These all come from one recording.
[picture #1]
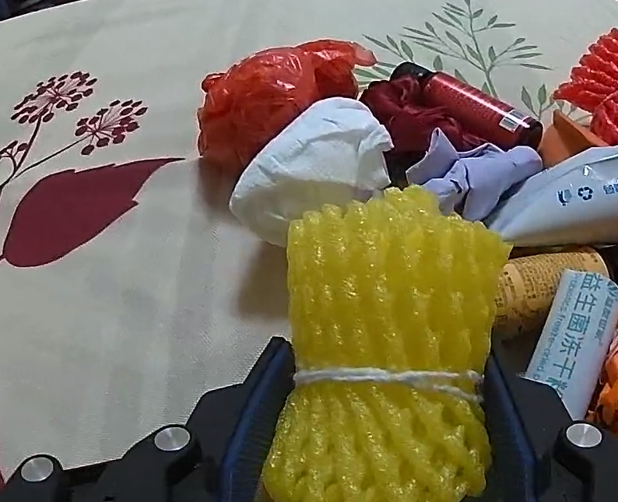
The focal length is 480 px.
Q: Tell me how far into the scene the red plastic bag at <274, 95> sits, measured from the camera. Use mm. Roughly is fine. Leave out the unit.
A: 157
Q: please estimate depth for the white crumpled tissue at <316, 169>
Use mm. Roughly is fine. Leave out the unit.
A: 133
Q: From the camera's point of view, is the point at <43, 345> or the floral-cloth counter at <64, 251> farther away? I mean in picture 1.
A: floral-cloth counter at <64, 251>
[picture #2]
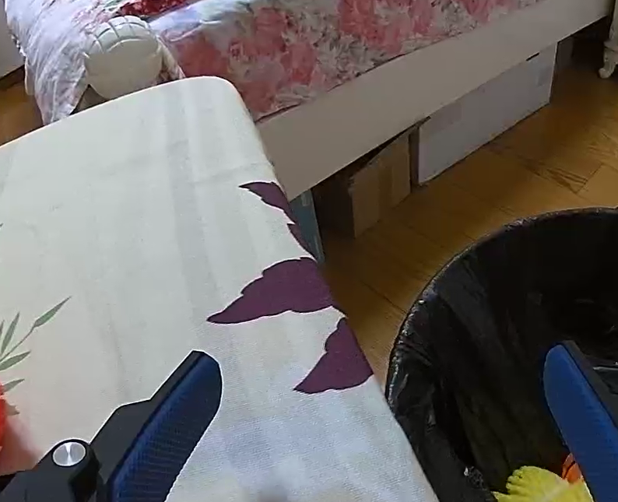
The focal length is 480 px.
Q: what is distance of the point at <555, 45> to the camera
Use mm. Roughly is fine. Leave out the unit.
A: 1223
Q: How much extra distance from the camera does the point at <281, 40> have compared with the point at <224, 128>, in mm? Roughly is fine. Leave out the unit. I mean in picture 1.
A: 95
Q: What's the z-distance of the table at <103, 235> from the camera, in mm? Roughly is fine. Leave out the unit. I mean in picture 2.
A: 221
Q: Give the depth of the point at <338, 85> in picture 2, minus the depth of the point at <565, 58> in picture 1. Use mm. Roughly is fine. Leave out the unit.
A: 502
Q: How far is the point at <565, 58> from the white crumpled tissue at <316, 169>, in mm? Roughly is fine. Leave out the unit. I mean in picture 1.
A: 214
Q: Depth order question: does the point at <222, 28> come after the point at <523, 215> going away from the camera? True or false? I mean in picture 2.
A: False
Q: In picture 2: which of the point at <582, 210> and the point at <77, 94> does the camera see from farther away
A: point at <77, 94>
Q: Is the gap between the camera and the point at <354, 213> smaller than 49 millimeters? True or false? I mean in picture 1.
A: False
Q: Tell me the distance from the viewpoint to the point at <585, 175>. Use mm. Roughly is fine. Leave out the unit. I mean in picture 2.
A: 1119
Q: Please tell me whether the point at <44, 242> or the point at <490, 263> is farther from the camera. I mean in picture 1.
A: point at <44, 242>
